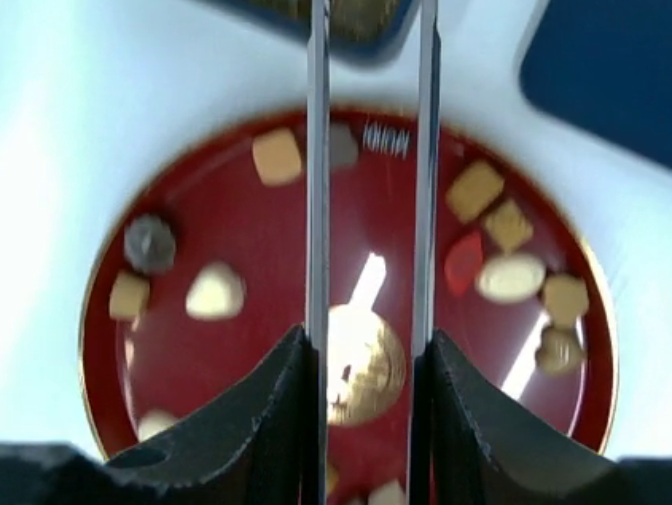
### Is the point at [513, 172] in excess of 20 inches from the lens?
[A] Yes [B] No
B

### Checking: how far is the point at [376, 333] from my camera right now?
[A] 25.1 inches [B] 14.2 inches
B

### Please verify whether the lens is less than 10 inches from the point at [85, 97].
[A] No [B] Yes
A

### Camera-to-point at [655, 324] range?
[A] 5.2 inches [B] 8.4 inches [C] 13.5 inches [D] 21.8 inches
C

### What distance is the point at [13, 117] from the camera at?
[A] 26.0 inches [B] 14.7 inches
B

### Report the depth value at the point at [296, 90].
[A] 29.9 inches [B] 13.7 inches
B

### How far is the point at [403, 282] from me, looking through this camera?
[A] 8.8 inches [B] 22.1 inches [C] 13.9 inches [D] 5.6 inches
C

